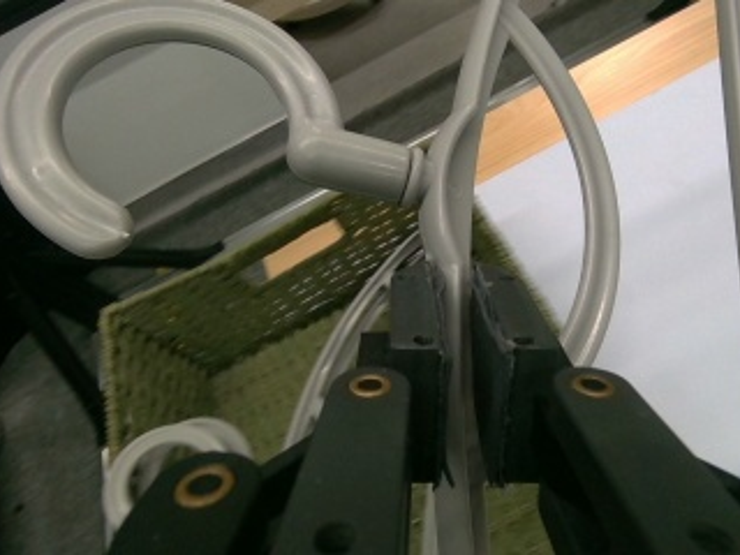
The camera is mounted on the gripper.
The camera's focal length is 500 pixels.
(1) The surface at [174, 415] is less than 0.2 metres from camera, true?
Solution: No
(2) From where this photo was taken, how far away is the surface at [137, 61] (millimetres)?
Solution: Approximately 1215 millimetres
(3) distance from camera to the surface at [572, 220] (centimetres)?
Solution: Approximately 40.1 centimetres
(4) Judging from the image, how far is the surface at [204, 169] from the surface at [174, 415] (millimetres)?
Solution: Approximately 1216 millimetres
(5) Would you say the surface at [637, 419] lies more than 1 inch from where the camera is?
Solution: Yes
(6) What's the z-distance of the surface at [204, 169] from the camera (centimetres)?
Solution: Approximately 145.8 centimetres
